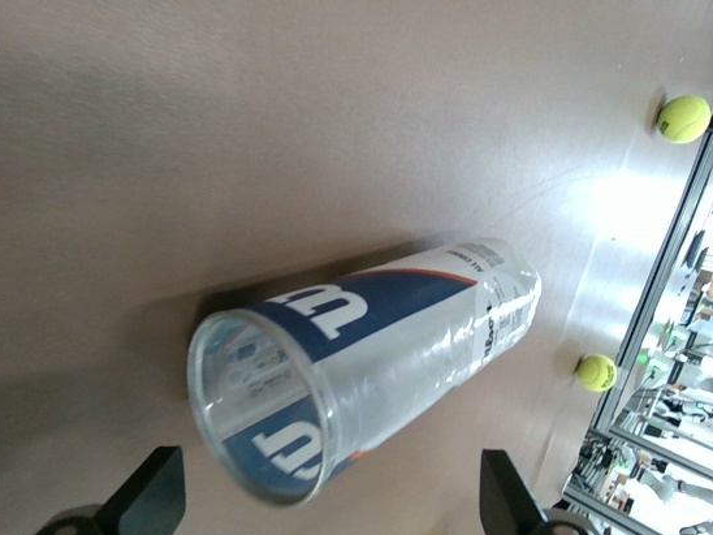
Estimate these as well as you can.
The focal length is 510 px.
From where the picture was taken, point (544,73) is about 38.5 centimetres away.
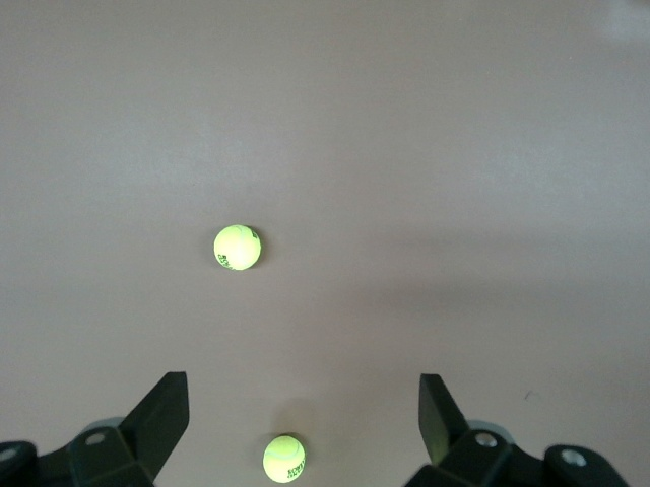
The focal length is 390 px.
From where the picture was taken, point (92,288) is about 62.5 centimetres away.
